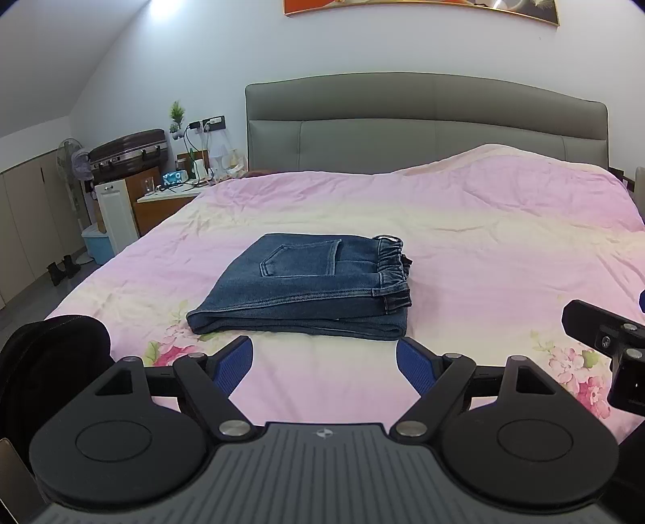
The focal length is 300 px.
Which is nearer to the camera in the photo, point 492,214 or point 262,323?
point 262,323

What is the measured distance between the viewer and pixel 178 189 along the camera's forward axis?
1518mm

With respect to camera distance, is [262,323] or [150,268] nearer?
[262,323]

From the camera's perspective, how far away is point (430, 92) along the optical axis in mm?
1141

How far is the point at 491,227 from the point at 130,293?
0.89 m

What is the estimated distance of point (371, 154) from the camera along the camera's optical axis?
4.110 ft

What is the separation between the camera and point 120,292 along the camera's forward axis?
0.55m

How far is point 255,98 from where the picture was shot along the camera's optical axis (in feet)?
4.48

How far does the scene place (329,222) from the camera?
2.528ft

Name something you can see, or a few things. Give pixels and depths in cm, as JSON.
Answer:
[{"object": "bed", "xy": [464, 226], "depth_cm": 71.3}, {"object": "dark wooden nightstand", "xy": [161, 202], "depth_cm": 142.4}]

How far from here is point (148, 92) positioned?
60.59 inches

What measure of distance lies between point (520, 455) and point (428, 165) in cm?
126.2

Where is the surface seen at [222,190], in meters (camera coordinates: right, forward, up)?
(-0.368, 0.998, 0.281)

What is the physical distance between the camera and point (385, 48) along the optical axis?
3.818 ft

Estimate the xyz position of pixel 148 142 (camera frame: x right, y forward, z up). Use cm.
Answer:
(-114.2, 155.1, 81.5)

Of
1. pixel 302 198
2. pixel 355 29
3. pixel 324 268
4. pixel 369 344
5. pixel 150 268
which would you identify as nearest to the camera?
pixel 369 344

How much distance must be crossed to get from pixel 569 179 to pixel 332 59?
4.038 feet

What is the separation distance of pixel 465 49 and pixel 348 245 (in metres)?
1.32
